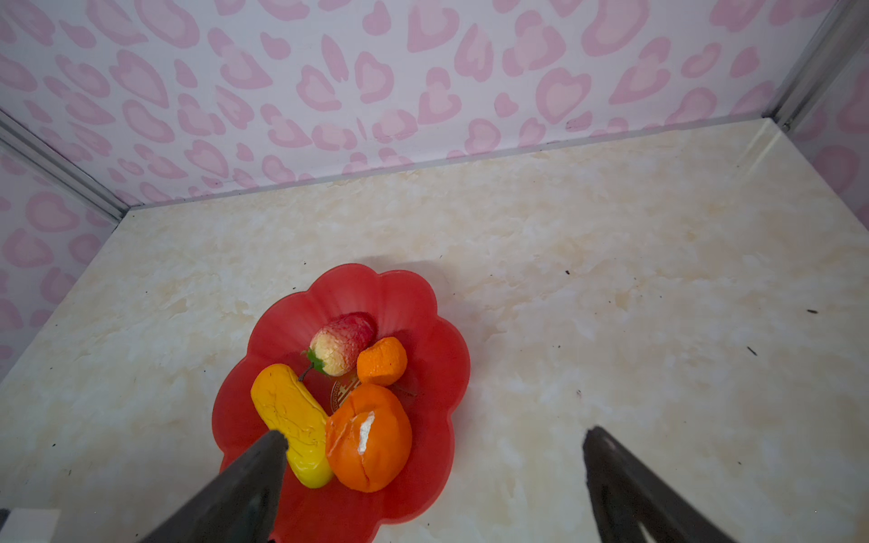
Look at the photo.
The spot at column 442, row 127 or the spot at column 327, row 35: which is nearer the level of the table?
spot at column 442, row 127
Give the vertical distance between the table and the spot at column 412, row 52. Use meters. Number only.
0.143
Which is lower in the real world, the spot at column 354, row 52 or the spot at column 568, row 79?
spot at column 568, row 79
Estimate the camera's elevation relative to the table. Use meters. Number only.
0.321
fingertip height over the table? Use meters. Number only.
0.217
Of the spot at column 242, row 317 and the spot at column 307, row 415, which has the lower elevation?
spot at column 242, row 317
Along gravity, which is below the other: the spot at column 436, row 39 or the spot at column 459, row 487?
spot at column 459, row 487
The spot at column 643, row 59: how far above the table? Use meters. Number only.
0.081
